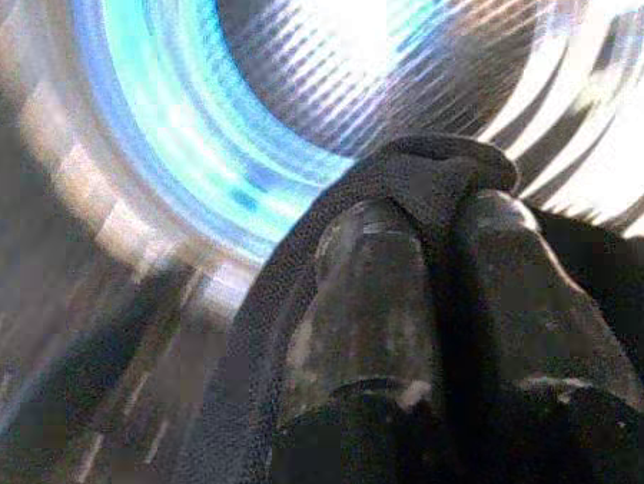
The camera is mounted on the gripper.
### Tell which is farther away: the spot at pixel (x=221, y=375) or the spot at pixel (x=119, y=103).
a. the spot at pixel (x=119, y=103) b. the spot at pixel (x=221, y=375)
a.

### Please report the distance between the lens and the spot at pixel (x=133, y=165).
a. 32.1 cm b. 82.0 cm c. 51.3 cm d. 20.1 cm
c.

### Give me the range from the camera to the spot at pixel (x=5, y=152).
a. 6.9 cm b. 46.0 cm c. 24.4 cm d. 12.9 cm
b.

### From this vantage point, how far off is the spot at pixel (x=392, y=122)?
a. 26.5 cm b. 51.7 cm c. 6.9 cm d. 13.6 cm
b.

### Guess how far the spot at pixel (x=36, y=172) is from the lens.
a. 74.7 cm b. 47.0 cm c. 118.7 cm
b.

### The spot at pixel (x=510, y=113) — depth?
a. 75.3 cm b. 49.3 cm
b.

